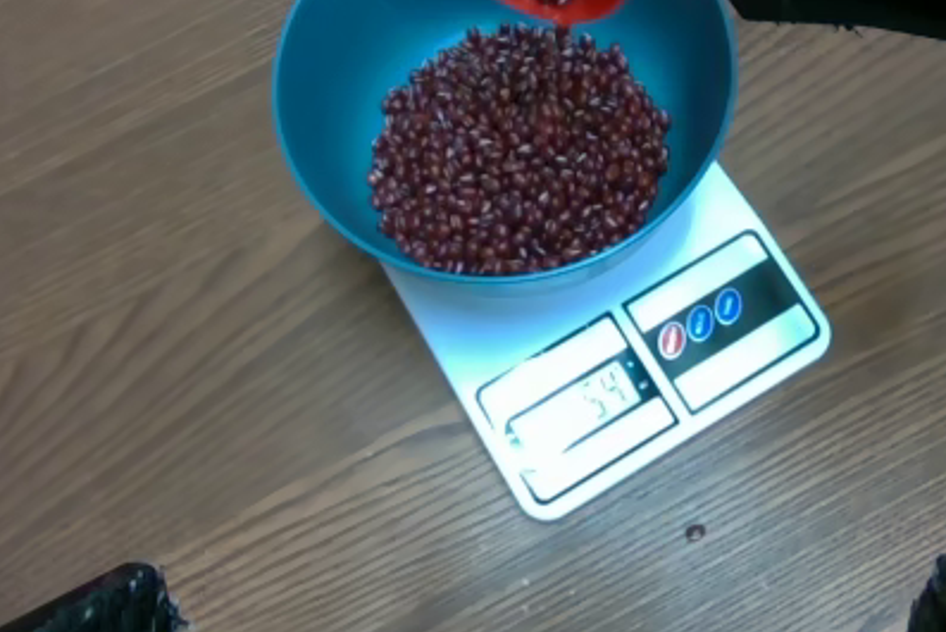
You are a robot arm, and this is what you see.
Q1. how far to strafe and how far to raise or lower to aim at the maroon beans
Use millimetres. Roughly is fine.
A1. 15 mm to the left, 3 mm up.

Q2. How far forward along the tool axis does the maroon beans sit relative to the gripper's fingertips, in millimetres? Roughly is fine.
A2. 247 mm.

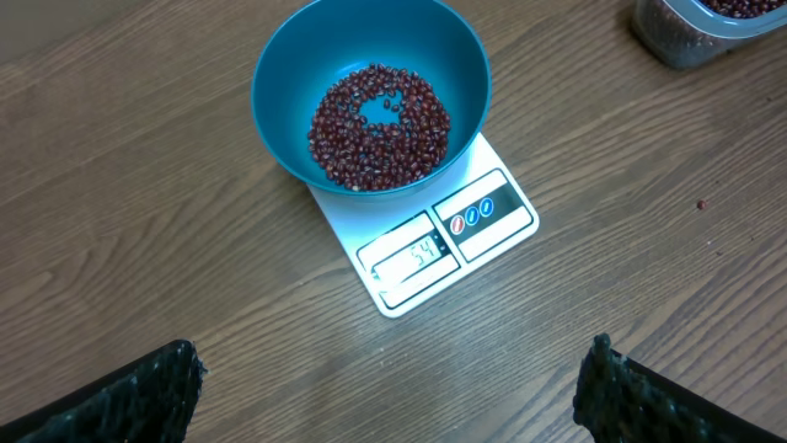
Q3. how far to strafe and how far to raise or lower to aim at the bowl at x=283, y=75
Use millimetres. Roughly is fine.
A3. 85 mm to the left, 39 mm up.

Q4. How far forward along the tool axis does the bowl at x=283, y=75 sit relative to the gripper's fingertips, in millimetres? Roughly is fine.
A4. 253 mm.

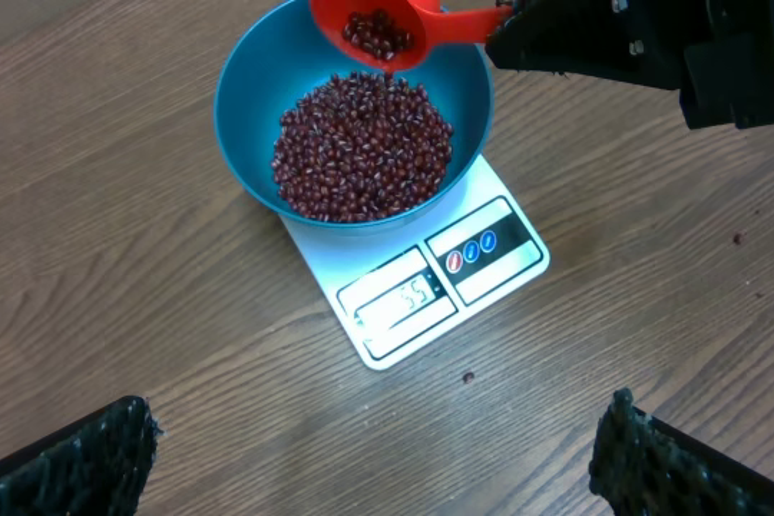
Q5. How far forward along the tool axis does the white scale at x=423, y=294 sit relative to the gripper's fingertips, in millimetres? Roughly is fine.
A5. 210 mm.

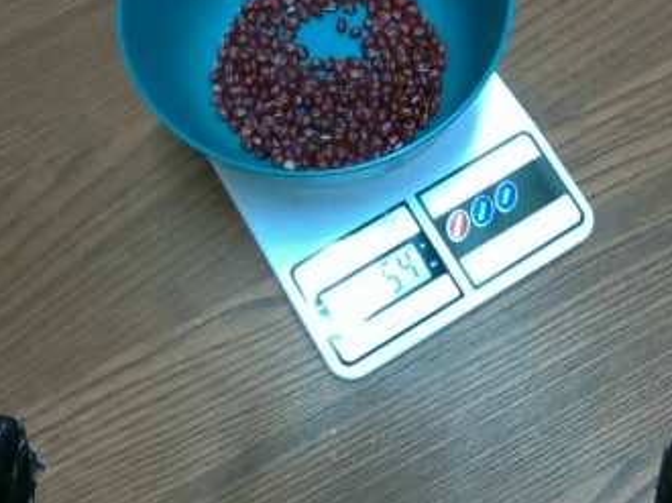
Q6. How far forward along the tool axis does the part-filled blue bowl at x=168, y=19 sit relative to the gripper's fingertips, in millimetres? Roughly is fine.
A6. 247 mm.

